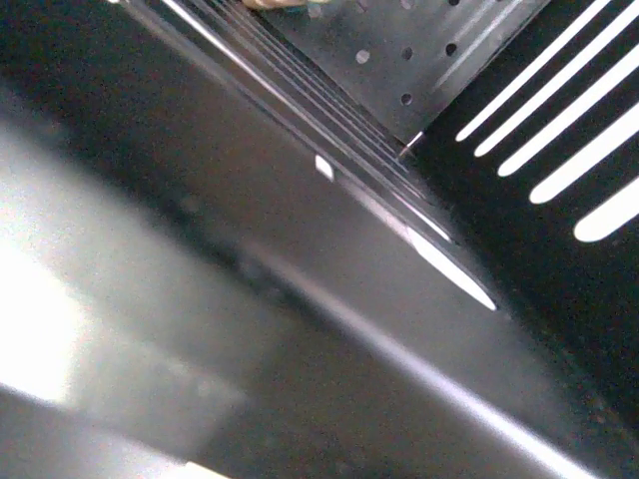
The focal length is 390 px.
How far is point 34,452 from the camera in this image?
5.5 cm

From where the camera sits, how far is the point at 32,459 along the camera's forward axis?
0.06 meters
